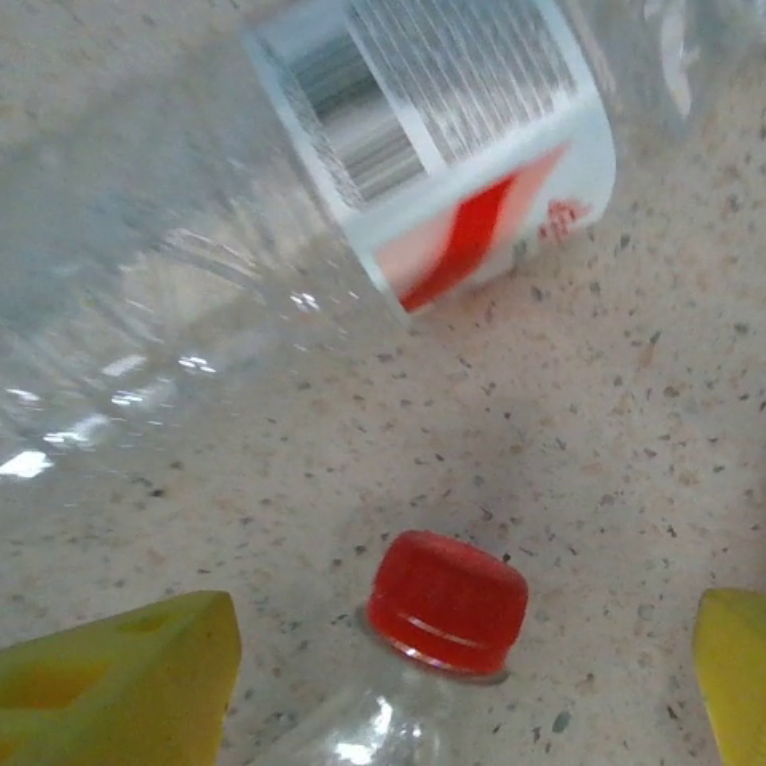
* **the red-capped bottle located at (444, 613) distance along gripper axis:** 15 millimetres
